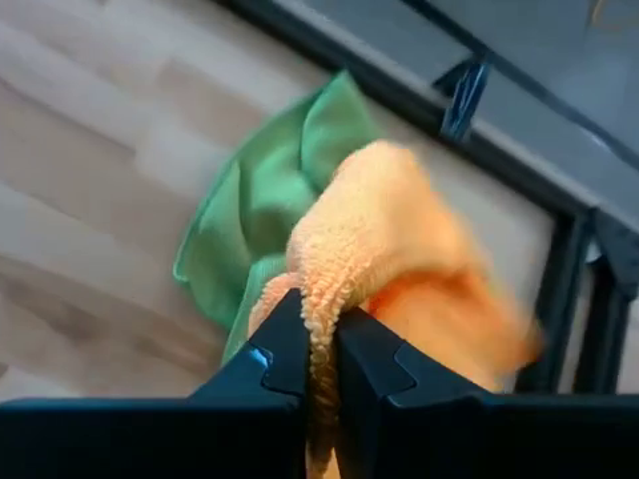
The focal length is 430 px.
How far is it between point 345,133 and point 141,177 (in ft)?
0.462

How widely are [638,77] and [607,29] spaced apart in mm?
245

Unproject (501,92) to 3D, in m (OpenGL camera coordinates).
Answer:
(0.659, 0.538, -1.639)

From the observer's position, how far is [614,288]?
0.384 m

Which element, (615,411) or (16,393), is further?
(16,393)

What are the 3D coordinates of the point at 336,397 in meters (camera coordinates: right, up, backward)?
(0.003, -0.031, -0.085)

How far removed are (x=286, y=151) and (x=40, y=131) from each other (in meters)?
0.157

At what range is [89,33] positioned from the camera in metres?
0.271

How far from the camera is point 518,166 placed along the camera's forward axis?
0.370 metres

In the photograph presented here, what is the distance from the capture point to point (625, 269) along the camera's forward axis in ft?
1.270

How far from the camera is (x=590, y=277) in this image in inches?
15.20

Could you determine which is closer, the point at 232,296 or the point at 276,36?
the point at 232,296

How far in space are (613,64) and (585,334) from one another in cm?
202.8

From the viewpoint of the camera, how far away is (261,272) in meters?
0.264

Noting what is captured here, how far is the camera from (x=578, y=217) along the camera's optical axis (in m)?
0.384

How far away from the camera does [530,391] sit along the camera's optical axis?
339 mm

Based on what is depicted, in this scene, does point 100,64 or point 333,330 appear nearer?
point 333,330
